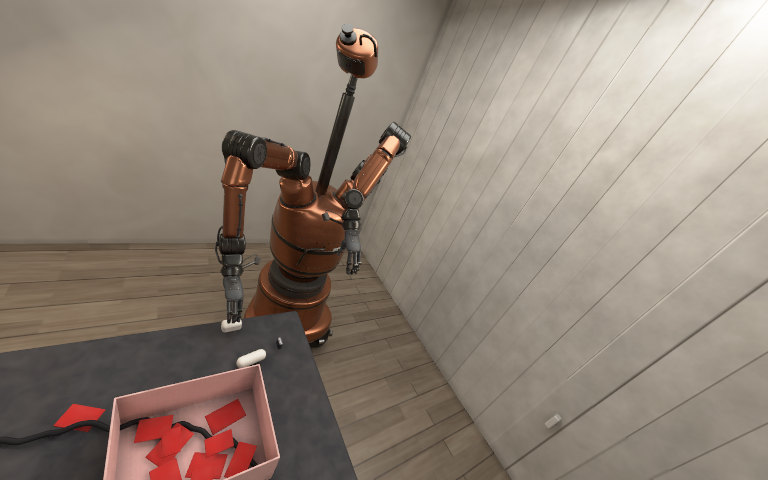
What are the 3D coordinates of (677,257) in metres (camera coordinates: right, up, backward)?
(1.126, -0.067, -1.122)

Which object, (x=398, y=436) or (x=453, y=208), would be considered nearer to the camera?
(x=398, y=436)

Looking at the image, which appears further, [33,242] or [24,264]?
[33,242]

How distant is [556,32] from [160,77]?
2078 millimetres

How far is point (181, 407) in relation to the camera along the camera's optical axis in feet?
2.50

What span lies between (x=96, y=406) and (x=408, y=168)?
2152mm

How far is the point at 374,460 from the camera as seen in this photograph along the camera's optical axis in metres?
1.49

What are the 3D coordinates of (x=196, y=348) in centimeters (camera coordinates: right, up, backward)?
(-57.9, -33.5, -90.3)

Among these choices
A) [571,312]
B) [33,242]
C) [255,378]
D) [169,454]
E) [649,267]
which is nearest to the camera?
[169,454]

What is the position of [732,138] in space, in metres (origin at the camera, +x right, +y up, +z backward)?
(1.207, 0.351, -1.013)

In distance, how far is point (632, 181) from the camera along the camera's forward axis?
1.23 metres

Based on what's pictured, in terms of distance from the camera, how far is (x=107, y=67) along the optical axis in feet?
4.76

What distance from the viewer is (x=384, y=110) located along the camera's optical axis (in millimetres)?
2298

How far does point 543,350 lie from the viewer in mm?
1524

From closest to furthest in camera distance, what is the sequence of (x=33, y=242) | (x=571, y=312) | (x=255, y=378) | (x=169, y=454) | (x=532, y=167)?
(x=169, y=454) < (x=255, y=378) < (x=571, y=312) < (x=532, y=167) < (x=33, y=242)

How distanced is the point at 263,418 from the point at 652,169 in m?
1.64

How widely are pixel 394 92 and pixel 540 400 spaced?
7.301 ft

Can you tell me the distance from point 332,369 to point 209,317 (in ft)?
2.68

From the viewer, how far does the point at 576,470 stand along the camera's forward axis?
4.588ft

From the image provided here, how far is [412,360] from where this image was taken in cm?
209.2

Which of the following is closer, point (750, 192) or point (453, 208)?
point (750, 192)

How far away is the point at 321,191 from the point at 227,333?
0.69 metres

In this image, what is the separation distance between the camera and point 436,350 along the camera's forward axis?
2.14 metres
